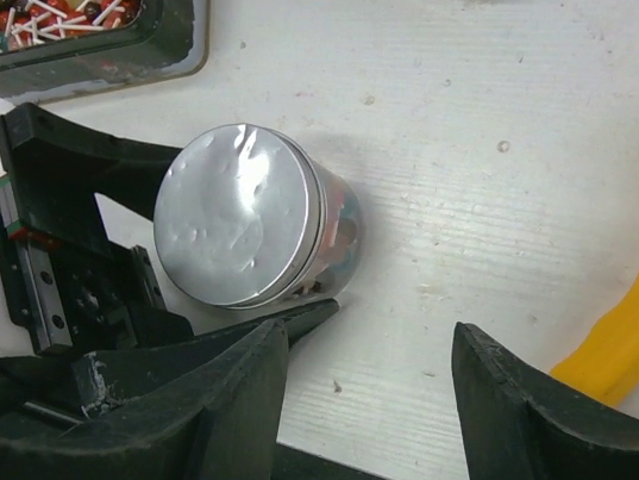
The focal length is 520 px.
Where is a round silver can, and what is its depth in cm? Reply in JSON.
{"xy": [256, 214], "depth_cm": 22.2}
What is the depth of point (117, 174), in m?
0.25
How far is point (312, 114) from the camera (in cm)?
29.5
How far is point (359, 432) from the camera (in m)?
0.27
